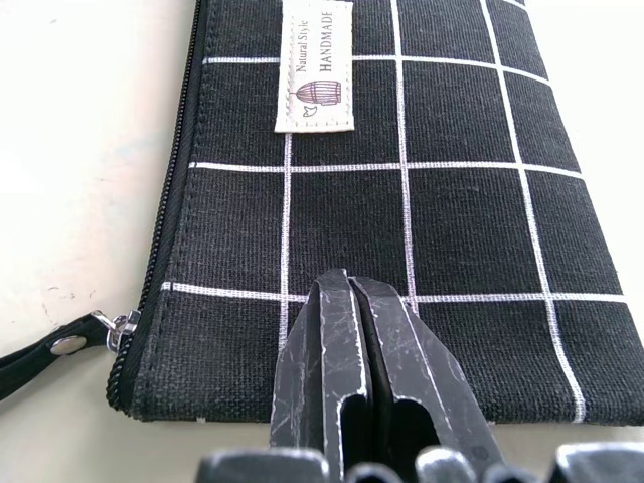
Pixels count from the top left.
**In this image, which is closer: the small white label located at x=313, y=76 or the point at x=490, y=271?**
The point at x=490, y=271

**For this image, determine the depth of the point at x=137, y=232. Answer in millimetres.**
132 mm

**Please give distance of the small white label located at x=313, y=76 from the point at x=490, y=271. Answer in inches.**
3.4 in

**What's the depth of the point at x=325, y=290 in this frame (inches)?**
3.1 in

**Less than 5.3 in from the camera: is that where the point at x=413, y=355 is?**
Yep

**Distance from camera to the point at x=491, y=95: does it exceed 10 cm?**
Yep

